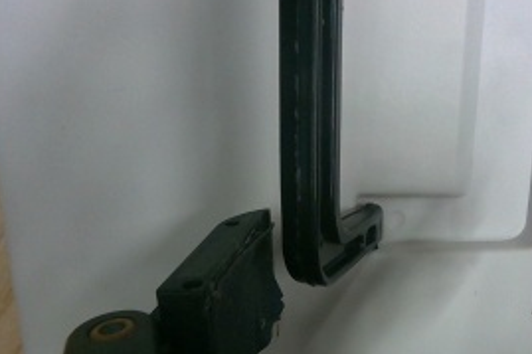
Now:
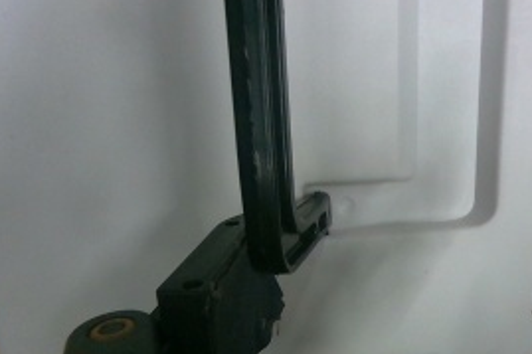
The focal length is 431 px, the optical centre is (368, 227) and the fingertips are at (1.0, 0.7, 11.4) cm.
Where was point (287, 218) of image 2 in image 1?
[329, 227]
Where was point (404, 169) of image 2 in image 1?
[459, 184]
